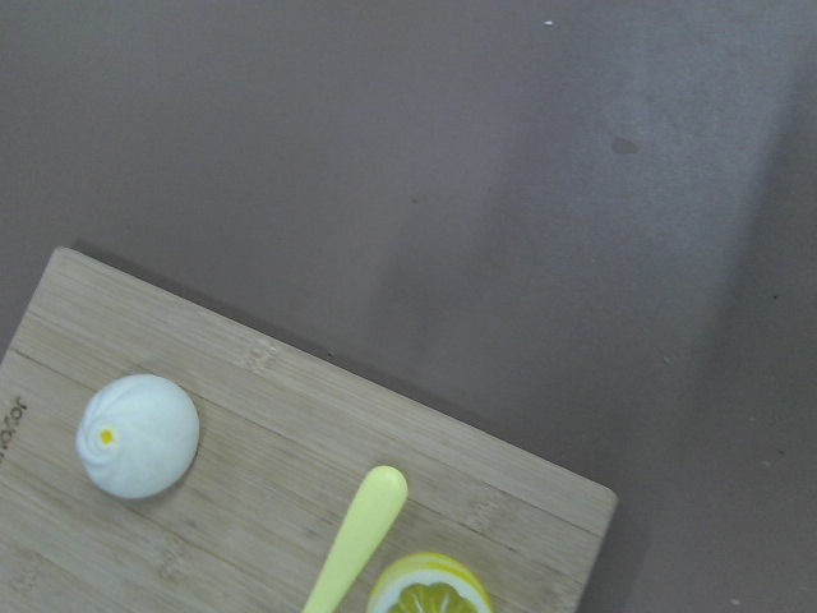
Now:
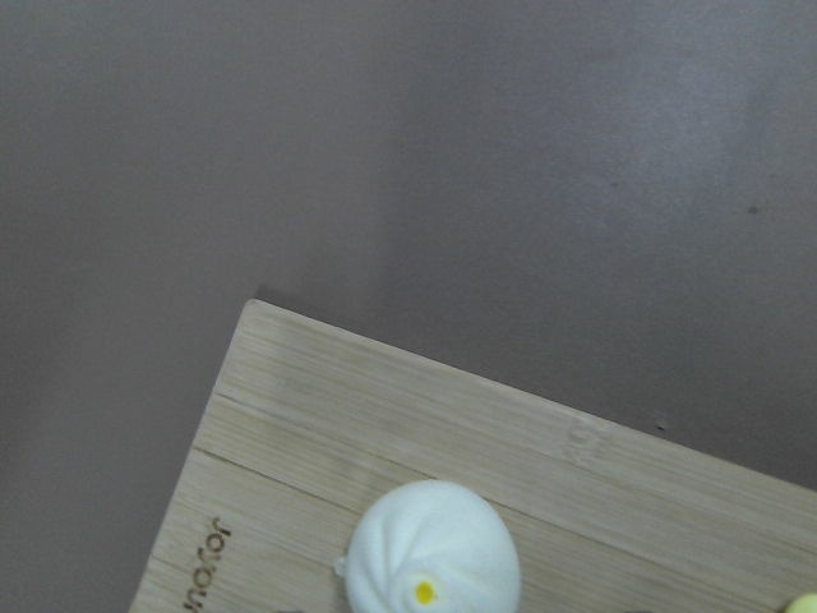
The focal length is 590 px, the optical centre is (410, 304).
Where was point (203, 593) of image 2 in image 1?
[5, 447]
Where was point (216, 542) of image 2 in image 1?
[17, 413]
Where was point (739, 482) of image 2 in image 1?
[356, 389]
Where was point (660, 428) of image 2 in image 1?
[329, 354]
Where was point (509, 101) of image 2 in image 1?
[261, 113]
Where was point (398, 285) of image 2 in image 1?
[169, 244]
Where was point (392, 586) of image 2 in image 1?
[89, 432]
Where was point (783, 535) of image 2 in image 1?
[378, 427]
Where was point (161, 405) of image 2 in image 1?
[3, 321]
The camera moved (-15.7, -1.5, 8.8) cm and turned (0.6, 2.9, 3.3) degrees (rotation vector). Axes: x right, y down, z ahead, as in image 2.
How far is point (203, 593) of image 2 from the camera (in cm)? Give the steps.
Match in image 1: (5, 447)
Lens distortion: small
Without the rotation = (5, 447) rotated by (-0.6, -2.9, -3.3) degrees = (-32, 484)
Disparity in x = -32 - 203 = -235 px
Pixels from centre = -32 - 410 = -442 px
Depth = (focal length · move right - pixels from centre · move ahead) / disparity = (590 · (-15.7) - (-442) · 8.8) / (-235) = (-9263 - (-3889.6)) / (-235) = -5373.4 / (-235) = 22.9 cm
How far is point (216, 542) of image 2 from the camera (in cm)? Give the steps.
Match in image 1: (17, 413)
Lens distortion: small
Without the rotation = (17, 413) rotated by (-0.6, -2.9, -3.3) degrees = (-21, 448)
Disparity in x = -21 - 216 = -237 px
Pixels from centre = -21 - 410 = -431 px
Depth = (focal length · move right - pixels from centre · move ahead) / disparity = (590 · (-15.7) - (-431) · 8.8) / (-237) = (-9263 - (-3792.8)) / (-237) = -5470.2 / (-237) = 23.1 cm
